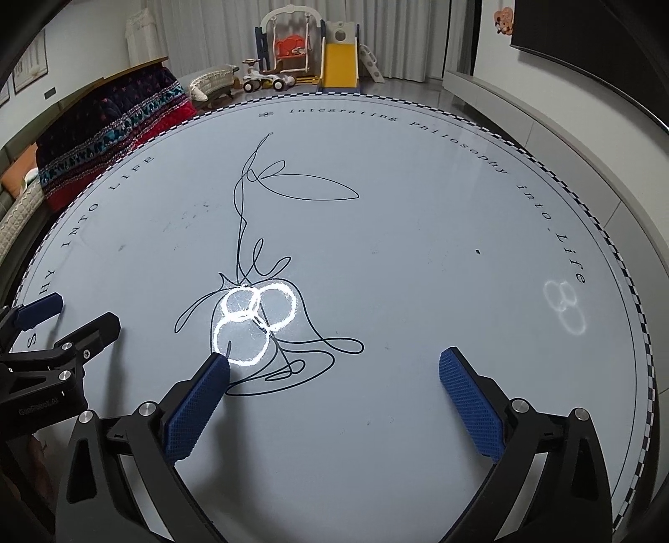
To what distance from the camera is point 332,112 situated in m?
0.313

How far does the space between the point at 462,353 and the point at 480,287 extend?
4.6 cm

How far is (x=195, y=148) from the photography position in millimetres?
264

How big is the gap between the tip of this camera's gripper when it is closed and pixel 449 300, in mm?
68

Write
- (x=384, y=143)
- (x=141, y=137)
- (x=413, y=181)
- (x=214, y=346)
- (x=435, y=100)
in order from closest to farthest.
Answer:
(x=214, y=346), (x=413, y=181), (x=384, y=143), (x=141, y=137), (x=435, y=100)

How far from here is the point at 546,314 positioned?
12.3cm

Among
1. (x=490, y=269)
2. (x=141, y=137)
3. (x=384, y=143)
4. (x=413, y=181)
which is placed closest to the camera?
(x=490, y=269)

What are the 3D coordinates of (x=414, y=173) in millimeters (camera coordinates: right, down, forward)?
(73, -96, 209)

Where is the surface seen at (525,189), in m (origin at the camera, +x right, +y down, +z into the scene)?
(0.207, -0.099, 0.207)

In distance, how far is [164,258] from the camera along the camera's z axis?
0.501 ft

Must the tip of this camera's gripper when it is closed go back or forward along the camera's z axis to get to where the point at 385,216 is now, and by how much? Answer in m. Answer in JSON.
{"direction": "forward", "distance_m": 0.043}

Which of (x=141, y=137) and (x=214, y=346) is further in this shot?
(x=141, y=137)

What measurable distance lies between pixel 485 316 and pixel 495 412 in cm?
7.7

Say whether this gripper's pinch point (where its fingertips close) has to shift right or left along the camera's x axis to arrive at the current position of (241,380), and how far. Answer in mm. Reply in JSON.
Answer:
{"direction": "left", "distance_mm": 44}

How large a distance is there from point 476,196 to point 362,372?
0.181 metres

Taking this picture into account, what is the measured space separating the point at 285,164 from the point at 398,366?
197 millimetres

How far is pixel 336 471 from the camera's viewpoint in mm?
84

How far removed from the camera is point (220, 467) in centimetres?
8.2

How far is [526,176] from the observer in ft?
0.744

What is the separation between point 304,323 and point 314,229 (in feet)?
0.220

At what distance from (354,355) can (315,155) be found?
195 mm

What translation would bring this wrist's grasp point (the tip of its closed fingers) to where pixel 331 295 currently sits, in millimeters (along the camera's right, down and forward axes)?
(-2, -29, 6)

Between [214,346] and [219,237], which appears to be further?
[219,237]

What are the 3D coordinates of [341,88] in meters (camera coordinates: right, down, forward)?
(0.066, -1.708, 1.812)

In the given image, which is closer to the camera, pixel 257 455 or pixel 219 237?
pixel 257 455

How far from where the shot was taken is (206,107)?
1789 millimetres

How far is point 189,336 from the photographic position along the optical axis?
119mm
